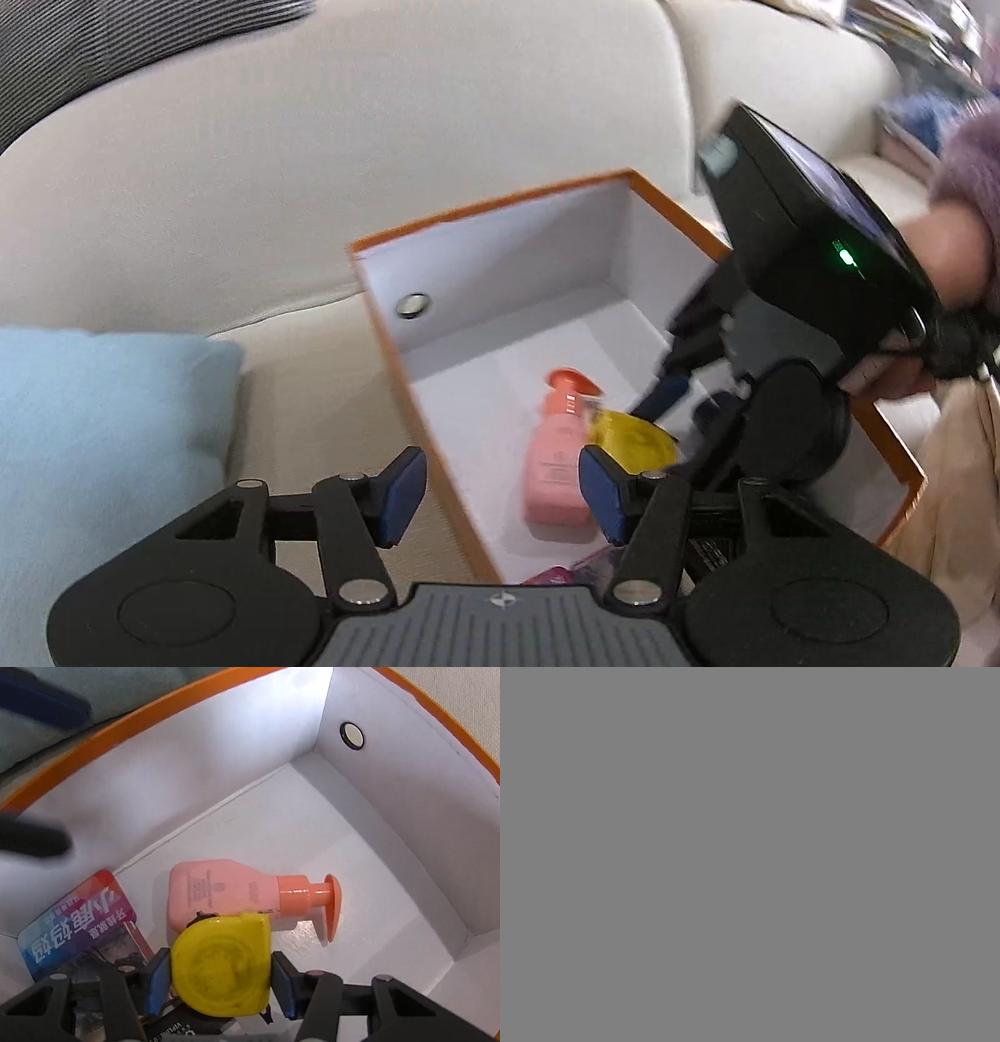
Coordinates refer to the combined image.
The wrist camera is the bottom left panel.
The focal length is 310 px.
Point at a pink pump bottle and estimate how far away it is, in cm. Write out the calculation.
Location: (222, 896)
Opposite edges: (167, 901), (341, 903)
Size in the image = sqrt((341 - 167)^2 + (903 - 901)^2) = 174 px
Real size: about 10.2 cm
Distance = focal length * real size / size in the image = 310 * 10.2 / 174 = 18.2 cm
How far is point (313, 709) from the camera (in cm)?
19.5
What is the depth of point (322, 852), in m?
0.213
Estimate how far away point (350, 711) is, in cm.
18.0
